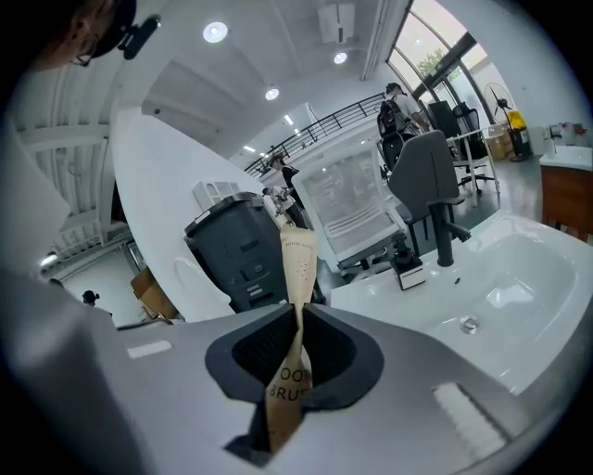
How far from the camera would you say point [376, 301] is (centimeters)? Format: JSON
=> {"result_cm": 31.6}
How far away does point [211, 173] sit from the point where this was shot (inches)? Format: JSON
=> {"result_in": 98.4}
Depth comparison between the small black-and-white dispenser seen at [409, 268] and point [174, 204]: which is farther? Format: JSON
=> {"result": "point [174, 204]"}
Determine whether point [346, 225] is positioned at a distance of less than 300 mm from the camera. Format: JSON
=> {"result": false}
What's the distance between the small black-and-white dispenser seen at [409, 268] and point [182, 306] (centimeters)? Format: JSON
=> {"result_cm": 112.1}
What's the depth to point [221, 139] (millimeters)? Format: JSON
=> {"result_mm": 4807}
